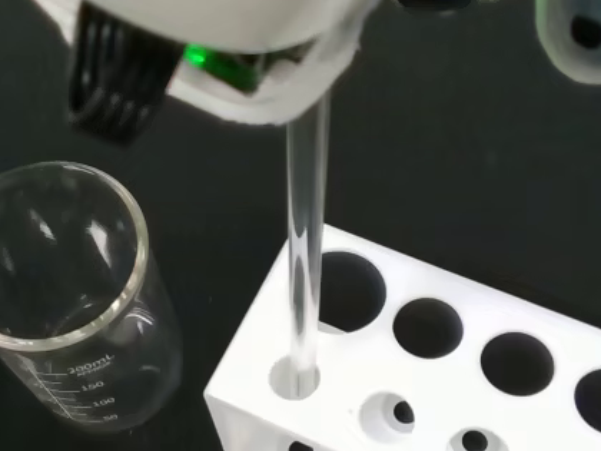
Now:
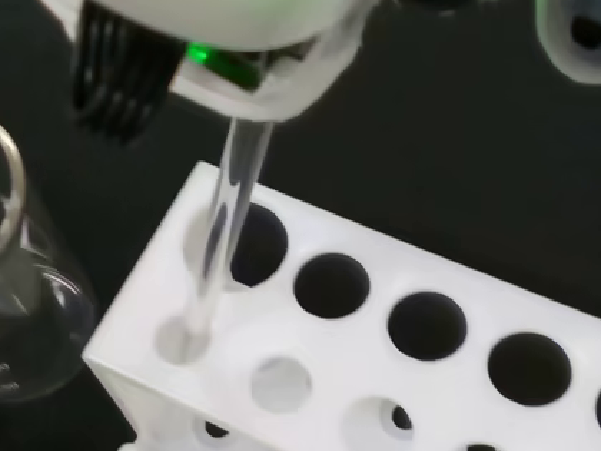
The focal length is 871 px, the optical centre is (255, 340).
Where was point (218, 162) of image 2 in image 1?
[286, 206]
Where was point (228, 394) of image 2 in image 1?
[340, 426]
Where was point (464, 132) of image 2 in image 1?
[514, 177]
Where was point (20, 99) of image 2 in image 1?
[98, 148]
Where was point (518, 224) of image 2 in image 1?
[569, 262]
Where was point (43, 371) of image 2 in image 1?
[140, 404]
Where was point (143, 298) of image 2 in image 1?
[257, 340]
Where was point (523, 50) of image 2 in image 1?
[564, 101]
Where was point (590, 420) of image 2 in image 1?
out of view
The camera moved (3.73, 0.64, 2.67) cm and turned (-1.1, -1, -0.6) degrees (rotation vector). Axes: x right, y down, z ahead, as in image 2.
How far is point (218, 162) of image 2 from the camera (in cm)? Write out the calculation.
In image 1: (286, 206)
Lens distortion: small
Without the rotation = (286, 206) rotated by (1.1, 1, 0.6) degrees = (303, 189)
Disparity in x = 303 − 218 = 85 px
Pixels from centre = 303 − 255 = 48 px
Depth = (focal length × move right − pixels from centre × move ahead) ÷ disparity = (871 × 3.73 − 48 × 2.67) ÷ 85 = (3248.83 − 128.16) ÷ 85 = 3120.67 ÷ 85 = 36.7 cm
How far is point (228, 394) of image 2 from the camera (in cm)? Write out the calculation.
In image 1: (340, 426)
Lens distortion: small
Without the rotation = (340, 426) rotated by (1.1, 1, 0.6) degrees = (354, 410)
Disparity in x = 354 − 228 = 126 px
Pixels from centre = 354 − 255 = 99 px
Depth = (focal length × move right − pixels from centre × move ahead) ÷ disparity = (871 × 3.73 − 99 × 2.67) ÷ 126 = (3248.83 − 264.33) ÷ 126 = 2984.5 ÷ 126 = 23.7 cm
